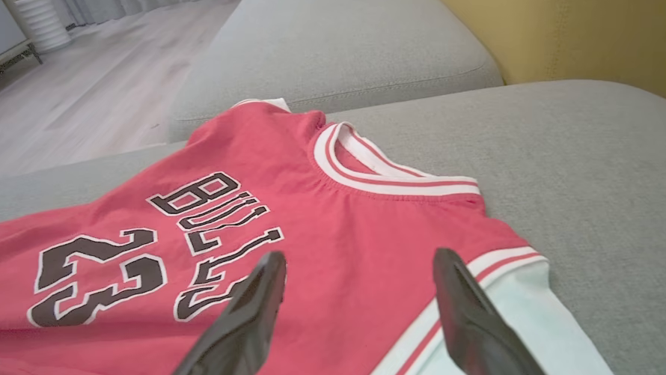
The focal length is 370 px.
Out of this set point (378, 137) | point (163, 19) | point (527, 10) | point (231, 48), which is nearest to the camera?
point (378, 137)

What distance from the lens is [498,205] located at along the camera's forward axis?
0.260 metres

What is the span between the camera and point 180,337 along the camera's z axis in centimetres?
20.9

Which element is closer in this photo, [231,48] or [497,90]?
[497,90]

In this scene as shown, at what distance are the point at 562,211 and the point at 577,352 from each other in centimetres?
10.9

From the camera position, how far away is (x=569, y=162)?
0.290 metres

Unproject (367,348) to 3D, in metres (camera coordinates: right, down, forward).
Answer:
(0.018, 0.085, 0.187)

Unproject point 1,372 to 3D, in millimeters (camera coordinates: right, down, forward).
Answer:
(-191, 105, 203)

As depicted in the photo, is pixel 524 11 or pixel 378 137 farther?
pixel 524 11

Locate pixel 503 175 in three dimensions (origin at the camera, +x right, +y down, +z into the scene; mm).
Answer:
(134, -9, 286)

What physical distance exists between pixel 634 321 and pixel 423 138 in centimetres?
22.1

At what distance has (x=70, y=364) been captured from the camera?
20.6 centimetres

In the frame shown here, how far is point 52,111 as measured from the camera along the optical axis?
1815 millimetres

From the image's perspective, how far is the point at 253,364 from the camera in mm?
79

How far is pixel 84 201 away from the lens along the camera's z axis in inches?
14.21

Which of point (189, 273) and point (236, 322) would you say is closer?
point (236, 322)

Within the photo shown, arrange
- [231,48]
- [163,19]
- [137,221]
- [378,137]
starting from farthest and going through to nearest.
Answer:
[163,19], [231,48], [378,137], [137,221]

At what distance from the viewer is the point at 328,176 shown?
0.296 m

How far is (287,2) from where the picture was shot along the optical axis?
96.6 centimetres

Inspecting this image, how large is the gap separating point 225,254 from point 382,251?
0.106 m

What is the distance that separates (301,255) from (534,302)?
0.464 feet

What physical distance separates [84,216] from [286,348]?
21.6cm

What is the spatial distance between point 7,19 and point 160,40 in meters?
0.944
